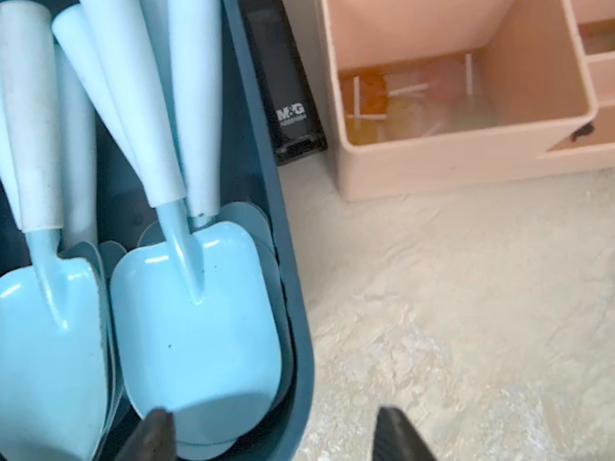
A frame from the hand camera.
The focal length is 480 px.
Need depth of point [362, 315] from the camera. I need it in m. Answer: 0.250m
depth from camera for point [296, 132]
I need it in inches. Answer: 9.1in
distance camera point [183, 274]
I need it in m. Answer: 0.223m
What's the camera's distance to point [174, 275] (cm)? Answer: 22.6cm
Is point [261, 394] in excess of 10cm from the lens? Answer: yes
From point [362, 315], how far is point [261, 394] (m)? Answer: 0.065m
